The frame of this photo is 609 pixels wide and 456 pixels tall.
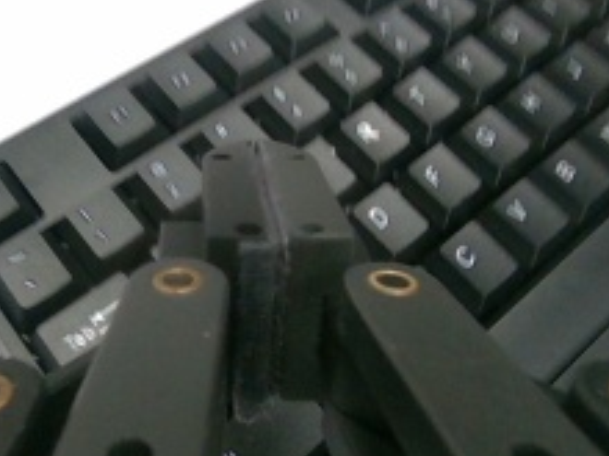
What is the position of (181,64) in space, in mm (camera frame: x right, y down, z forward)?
(-31, -41, 151)

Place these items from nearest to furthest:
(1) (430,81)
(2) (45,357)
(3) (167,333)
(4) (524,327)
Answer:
1. (3) (167,333)
2. (2) (45,357)
3. (4) (524,327)
4. (1) (430,81)

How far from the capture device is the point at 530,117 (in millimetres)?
163

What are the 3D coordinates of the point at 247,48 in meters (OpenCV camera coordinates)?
(-0.015, -0.047, 0.157)

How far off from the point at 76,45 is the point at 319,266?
0.129 metres

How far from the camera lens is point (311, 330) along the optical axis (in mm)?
88

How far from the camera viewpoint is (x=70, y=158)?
5.38 inches

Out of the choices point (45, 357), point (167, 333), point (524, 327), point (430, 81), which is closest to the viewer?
point (167, 333)

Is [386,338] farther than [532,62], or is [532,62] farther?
[532,62]

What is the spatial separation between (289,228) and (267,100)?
0.239 ft

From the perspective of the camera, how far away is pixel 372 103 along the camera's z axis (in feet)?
0.509

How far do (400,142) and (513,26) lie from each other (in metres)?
0.055

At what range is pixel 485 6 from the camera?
18.1cm

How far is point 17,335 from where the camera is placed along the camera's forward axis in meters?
0.116

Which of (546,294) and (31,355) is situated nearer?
(31,355)

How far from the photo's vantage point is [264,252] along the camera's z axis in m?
0.084

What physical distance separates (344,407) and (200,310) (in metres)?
0.026

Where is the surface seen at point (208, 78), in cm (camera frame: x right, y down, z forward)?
(-2.4, -3.7, 15.0)

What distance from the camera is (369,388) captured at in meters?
0.075

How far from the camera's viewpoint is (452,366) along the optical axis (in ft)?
0.219

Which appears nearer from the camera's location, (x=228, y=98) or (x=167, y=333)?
(x=167, y=333)

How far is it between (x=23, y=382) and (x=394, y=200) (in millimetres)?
100

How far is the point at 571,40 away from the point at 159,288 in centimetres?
15.6
